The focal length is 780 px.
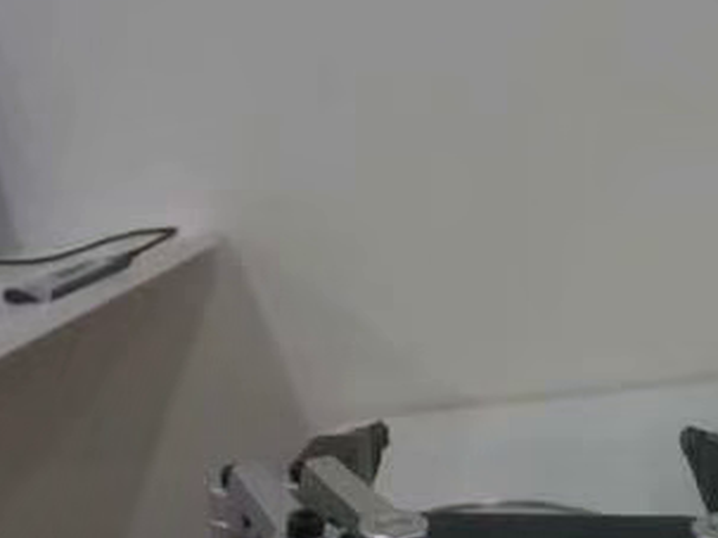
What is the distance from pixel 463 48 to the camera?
0.664m

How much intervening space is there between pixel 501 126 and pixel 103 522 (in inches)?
23.37

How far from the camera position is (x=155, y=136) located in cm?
76.5

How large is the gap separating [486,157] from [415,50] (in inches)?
4.36

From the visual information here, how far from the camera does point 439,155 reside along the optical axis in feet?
2.270

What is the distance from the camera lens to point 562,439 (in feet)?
2.053

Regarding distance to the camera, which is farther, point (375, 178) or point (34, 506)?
point (34, 506)

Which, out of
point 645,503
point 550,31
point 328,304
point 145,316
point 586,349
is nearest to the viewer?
point 645,503

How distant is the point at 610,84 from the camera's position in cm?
63.4

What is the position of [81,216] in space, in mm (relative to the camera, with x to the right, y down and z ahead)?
(-258, -51, 807)

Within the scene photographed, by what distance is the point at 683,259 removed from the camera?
65.0 cm

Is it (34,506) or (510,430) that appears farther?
(34,506)

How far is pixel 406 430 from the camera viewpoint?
2.336ft

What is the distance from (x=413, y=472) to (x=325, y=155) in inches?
11.41

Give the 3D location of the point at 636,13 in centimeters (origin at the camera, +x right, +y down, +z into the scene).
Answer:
(23.0, -21.4, 61.5)

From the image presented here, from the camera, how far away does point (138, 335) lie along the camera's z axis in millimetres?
823

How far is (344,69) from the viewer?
0.699 meters

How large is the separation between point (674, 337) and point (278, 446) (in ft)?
1.331

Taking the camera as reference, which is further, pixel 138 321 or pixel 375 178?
pixel 138 321

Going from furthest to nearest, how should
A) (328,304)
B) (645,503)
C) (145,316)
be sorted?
(145,316) → (328,304) → (645,503)

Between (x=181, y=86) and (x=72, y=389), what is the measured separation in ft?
1.094

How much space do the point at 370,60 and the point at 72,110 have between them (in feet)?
0.950

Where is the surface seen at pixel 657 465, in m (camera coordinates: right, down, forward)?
(0.222, 0.148, 0.555)
